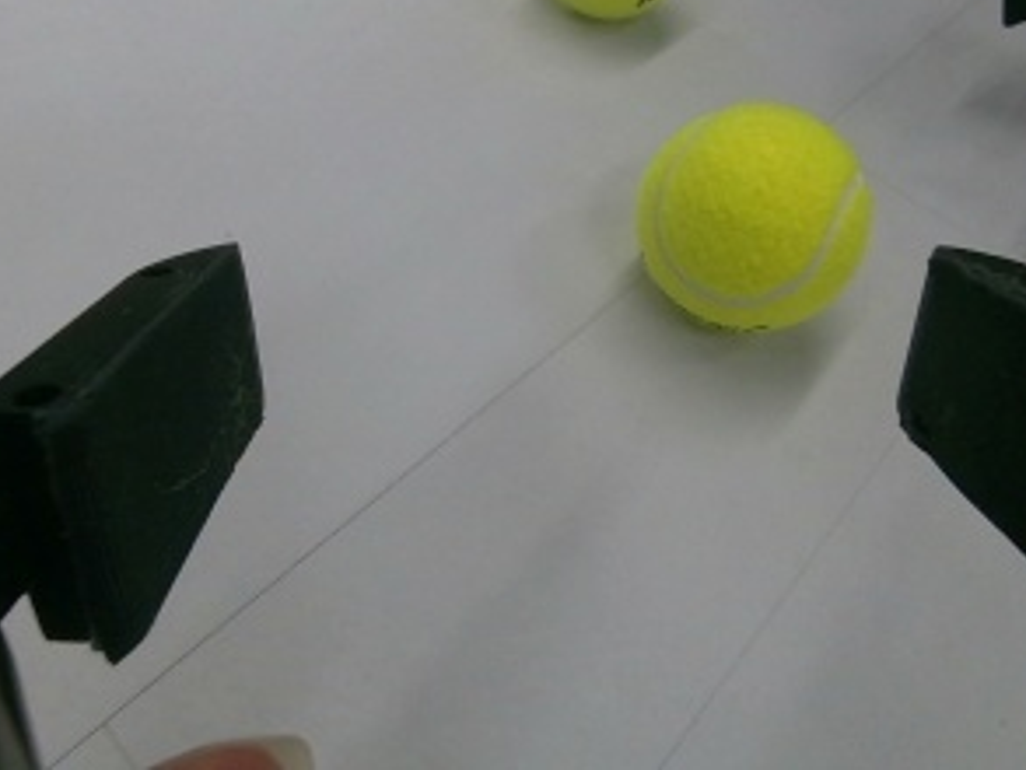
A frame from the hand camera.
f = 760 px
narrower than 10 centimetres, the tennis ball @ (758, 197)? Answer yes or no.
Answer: Yes
